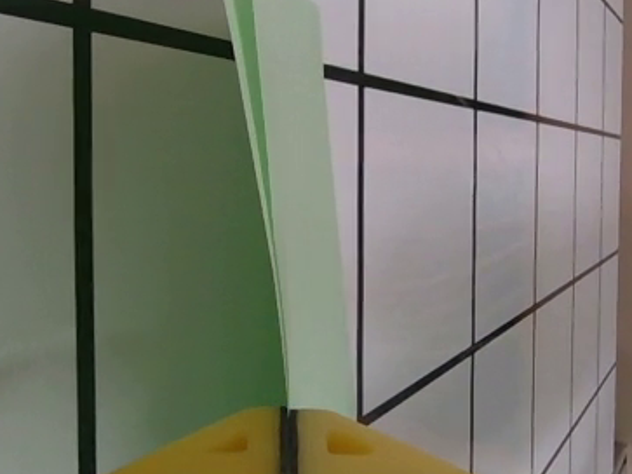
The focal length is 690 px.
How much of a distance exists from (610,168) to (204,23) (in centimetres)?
50.4

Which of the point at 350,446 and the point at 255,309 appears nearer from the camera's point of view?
the point at 350,446

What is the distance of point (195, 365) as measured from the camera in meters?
0.14

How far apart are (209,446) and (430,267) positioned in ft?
0.58

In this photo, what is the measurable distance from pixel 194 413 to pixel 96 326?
0.112 ft

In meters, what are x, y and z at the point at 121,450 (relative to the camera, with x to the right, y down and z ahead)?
(-0.035, 0.039, 0.125)

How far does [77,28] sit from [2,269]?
41 mm

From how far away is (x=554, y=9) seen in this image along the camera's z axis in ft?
1.28

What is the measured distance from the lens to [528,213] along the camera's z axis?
1.170ft

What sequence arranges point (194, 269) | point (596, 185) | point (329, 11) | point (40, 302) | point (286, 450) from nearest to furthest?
point (286, 450), point (40, 302), point (194, 269), point (329, 11), point (596, 185)

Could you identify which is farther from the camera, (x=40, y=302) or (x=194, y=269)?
(x=194, y=269)

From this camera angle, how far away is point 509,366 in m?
0.34

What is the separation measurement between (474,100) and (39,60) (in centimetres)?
20.6

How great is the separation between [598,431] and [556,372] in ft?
0.57

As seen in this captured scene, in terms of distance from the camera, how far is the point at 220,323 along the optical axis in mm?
148

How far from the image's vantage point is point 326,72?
0.18 meters

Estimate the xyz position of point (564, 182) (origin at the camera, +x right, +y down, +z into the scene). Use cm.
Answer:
(15.3, -3.4, 43.0)

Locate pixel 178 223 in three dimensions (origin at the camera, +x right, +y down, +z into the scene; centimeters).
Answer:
(-2.7, -0.3, 13.4)

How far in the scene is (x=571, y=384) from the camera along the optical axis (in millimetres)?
467

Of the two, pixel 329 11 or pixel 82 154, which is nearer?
pixel 82 154

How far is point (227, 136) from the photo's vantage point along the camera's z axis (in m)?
0.15

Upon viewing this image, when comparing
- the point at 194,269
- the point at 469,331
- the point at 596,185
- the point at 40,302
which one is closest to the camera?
the point at 40,302

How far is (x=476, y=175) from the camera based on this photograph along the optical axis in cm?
28.5
